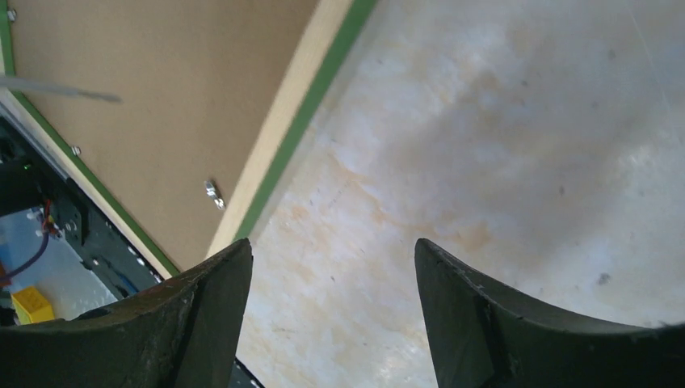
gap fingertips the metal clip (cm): 14.7
